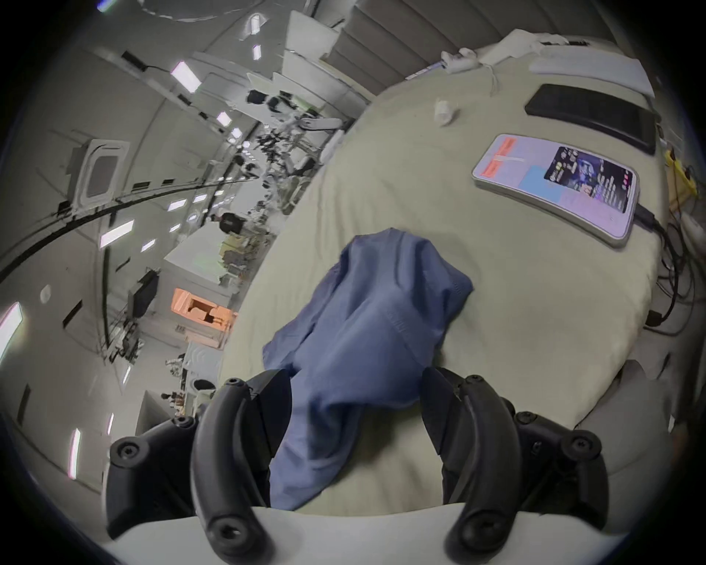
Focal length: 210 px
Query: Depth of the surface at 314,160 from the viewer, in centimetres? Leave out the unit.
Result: 428.5
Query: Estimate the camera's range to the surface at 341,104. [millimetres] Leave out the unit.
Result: 2858
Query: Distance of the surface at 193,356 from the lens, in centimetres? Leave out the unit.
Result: 223.5
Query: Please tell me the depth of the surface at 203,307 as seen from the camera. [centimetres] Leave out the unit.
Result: 647.6
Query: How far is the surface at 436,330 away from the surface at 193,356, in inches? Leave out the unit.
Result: 128.0
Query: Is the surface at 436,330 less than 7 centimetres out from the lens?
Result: No
